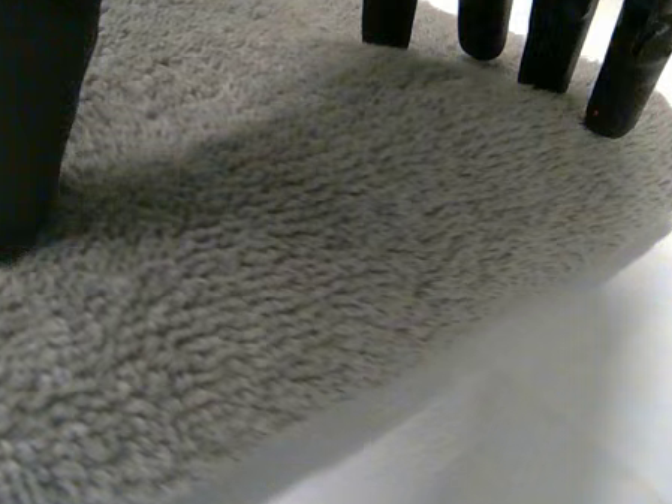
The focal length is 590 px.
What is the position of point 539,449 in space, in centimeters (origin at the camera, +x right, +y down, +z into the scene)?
(4.3, 4.1, 12.0)

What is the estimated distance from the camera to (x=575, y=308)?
0.161m

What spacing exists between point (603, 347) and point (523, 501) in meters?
0.054

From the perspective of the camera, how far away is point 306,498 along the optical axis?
10.9cm

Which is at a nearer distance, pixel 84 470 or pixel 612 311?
pixel 84 470

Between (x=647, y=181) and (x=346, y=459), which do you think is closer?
(x=346, y=459)

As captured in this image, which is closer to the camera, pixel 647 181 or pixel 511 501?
pixel 511 501

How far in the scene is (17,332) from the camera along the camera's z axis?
129 millimetres

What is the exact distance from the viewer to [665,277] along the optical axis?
17.4 cm

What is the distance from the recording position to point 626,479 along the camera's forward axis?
0.379 feet

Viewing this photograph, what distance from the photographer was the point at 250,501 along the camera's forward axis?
0.113 meters

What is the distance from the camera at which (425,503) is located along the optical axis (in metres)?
0.109

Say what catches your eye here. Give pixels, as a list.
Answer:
- towel (343, 257)

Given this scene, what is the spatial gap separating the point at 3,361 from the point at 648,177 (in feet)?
0.713

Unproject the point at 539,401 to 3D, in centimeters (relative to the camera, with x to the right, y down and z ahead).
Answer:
(4.6, 3.4, 13.0)

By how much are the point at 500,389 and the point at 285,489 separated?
0.173ft

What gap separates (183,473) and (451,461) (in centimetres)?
5.2

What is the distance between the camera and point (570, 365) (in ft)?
0.460
